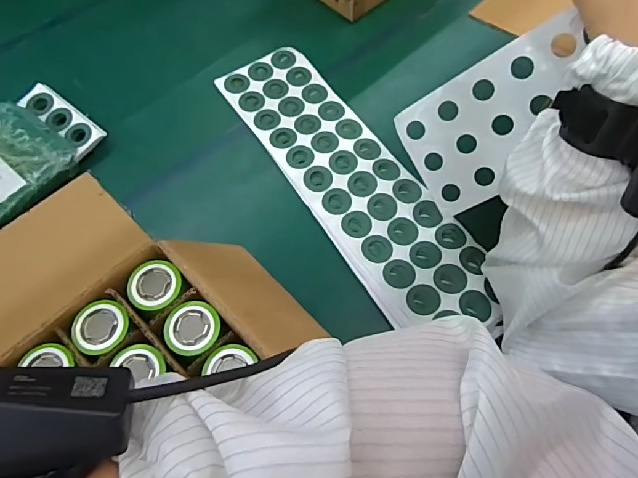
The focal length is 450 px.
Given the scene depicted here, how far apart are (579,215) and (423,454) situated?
0.729 ft

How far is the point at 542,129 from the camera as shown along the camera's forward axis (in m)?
0.313

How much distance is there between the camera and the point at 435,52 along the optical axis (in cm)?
57.6

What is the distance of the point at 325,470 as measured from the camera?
0.145m

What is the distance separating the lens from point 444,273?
0.432 meters

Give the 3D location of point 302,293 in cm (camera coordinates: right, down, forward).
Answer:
(-1.7, 5.5, 45.4)

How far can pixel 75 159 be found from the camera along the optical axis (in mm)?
484

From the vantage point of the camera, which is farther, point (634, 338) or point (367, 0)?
point (367, 0)

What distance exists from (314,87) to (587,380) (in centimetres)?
41.6

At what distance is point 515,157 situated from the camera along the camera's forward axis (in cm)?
32.5

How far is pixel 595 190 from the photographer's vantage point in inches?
11.54

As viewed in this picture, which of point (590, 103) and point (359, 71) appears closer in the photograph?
point (590, 103)

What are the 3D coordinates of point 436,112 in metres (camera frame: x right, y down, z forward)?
(0.107, -0.115, 0.407)

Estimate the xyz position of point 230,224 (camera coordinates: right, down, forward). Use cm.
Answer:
(-9.8, -1.6, 49.0)

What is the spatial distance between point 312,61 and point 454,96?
0.819 ft

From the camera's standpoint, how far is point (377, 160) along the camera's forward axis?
494 millimetres

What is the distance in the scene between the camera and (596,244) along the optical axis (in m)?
0.309

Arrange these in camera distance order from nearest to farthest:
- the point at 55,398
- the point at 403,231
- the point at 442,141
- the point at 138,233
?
the point at 55,398 < the point at 138,233 < the point at 442,141 < the point at 403,231

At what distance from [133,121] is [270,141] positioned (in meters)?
0.166

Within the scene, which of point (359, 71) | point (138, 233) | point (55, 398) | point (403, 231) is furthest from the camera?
point (359, 71)

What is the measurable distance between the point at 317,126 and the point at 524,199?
26.3 centimetres

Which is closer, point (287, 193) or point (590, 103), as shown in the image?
point (590, 103)

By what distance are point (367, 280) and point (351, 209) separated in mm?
81
